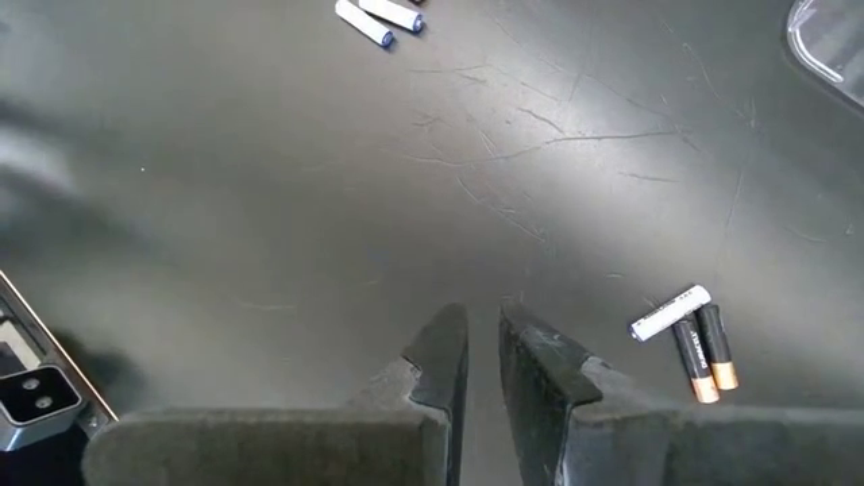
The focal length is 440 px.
(1) If this photo were rotated 180 degrees, would the white battery at pixel [667, 315] end up right of centre?
Options: no | yes
Solution: no
(2) Imagine wiping the image blank with a sideways stroke beginning at the left border. Does the white battery at pixel [667, 315] vanish ahead of the centre point?
Options: no | yes
Solution: no
